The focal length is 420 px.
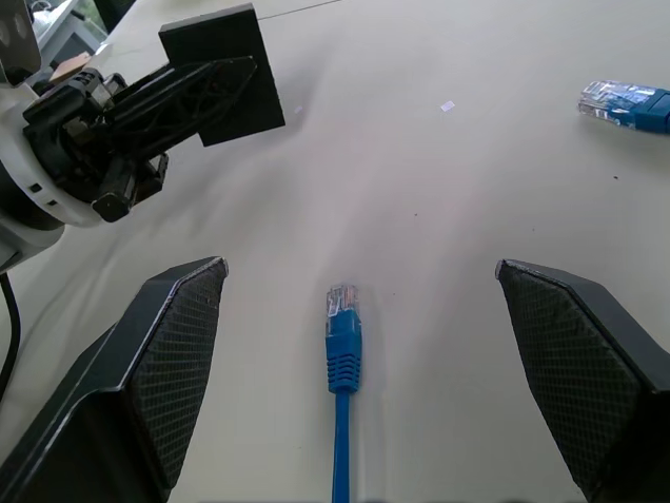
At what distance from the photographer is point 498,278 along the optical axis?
0.10 meters

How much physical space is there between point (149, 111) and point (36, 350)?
163 mm

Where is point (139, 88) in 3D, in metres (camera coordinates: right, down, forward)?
(-0.095, -0.079, 0.199)

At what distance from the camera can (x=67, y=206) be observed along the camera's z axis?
19.3cm

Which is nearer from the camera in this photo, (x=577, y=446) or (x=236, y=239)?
(x=577, y=446)

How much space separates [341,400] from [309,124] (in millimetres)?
163

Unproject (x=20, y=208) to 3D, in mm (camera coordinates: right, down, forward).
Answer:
(-150, -21, 194)

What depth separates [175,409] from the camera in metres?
0.07

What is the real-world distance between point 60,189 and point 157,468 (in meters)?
0.18

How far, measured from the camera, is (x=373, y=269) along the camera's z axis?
0.18 meters

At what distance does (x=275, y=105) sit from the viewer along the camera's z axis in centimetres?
22.0

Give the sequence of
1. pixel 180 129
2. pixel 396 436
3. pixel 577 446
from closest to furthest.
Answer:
pixel 577 446 < pixel 396 436 < pixel 180 129

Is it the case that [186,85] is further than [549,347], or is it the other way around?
[186,85]

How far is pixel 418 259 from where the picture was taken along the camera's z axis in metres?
0.17

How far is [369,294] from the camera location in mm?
177

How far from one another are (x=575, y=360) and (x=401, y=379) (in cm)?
8.7

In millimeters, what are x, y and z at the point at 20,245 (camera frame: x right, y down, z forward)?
(-160, -3, 206)

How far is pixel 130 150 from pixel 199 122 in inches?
1.40

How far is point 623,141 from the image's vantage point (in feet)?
0.56

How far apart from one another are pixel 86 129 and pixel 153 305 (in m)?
0.15

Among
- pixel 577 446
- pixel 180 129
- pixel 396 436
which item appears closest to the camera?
pixel 577 446

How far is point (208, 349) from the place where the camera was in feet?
0.28

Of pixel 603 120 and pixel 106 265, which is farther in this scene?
pixel 106 265
